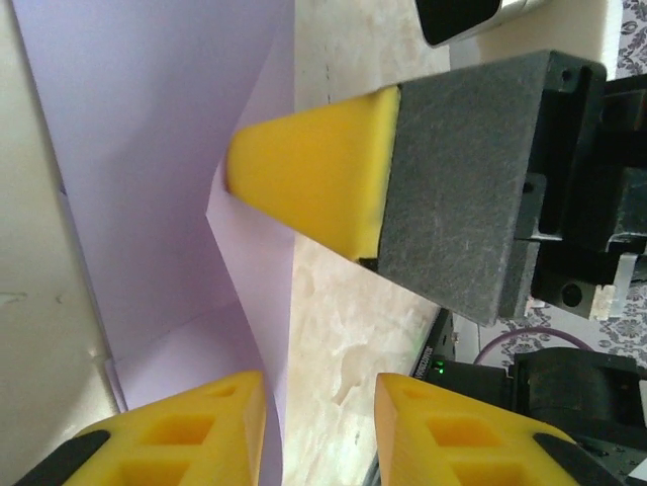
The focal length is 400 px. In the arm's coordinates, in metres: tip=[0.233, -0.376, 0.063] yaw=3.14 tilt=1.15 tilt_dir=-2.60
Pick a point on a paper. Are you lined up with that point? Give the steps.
Paper: pixel (147, 83)
Going straight down, the gripper lands at: (174, 365)
Offset right in the image: about -0.013 m
Offset up in the image: about 0.079 m
Image right, in the arm's axes = (cos(yaw), sin(yaw)) = (cos(3.14), sin(3.14)) = (-1.000, 0.002)
Image up, in the arm's axes = (-sin(yaw), cos(yaw)) = (-0.002, -1.000)
Move = offset right * image right + offset up * image up = -0.013 * (-1.000, 0.002) + 0.079 * (-0.002, -1.000) = (0.013, -0.079) m
New position = tip + move = (0.233, -0.376) + (0.013, -0.079) = (0.246, -0.455) m
Distance to move = sqrt(0.013^2 + (-0.079)^2) = 0.080 m
Lined up (within 0.02 m)? 0.080 >= 0.02, so no
